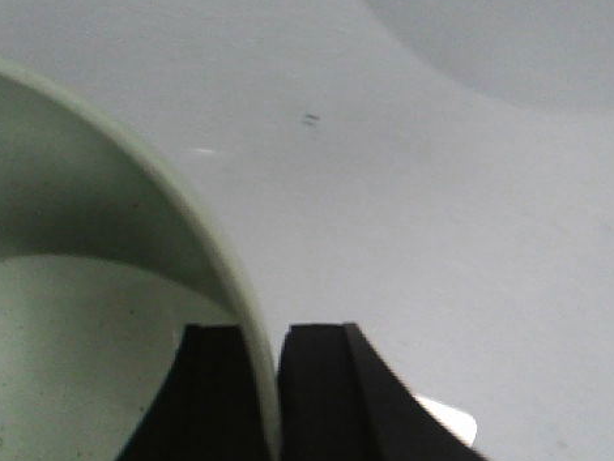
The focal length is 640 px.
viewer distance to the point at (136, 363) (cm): 16
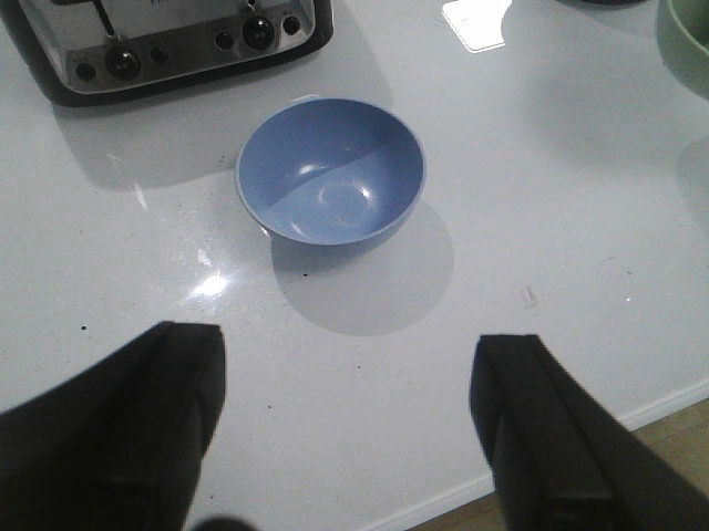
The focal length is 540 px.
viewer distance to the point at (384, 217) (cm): 41
